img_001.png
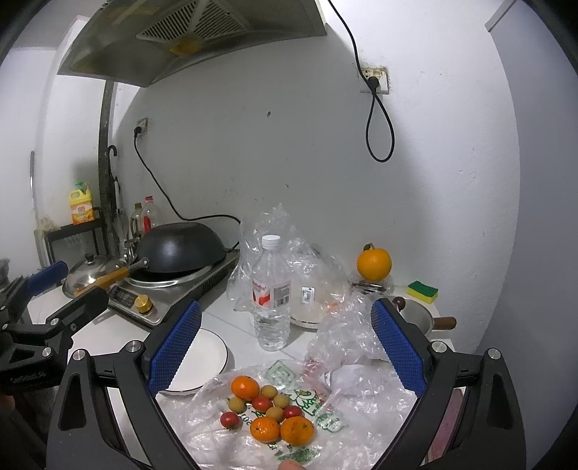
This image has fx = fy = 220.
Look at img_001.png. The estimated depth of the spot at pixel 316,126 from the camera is six hundred five millimetres.
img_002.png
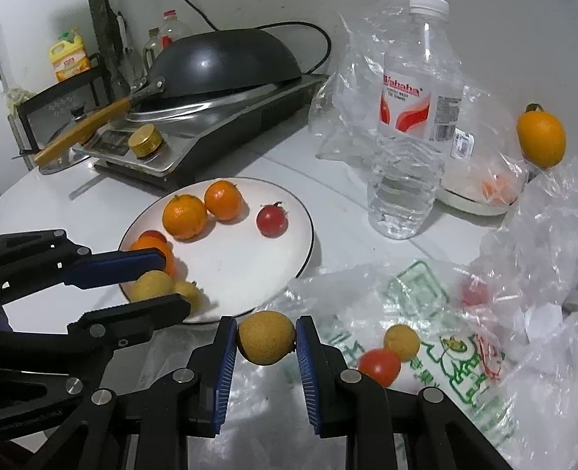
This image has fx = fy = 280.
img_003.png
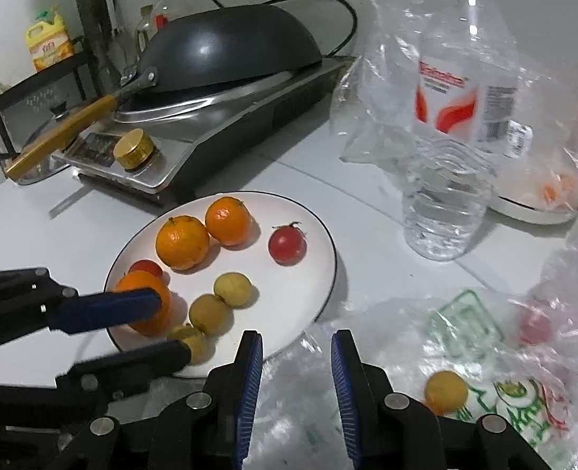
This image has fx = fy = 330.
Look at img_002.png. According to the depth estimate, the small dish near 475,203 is two hundred fifty-six millimetres from the camera.
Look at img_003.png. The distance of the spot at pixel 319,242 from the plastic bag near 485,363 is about one hundred forty-seven millimetres.
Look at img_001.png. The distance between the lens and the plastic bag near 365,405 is two hundred thirty-nine millimetres.
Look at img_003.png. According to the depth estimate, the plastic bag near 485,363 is one hundred sixty-nine millimetres from the camera.
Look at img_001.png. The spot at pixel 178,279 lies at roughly five hundred six millimetres from the camera.
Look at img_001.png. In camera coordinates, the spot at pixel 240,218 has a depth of seven hundred fifty-seven millimetres.
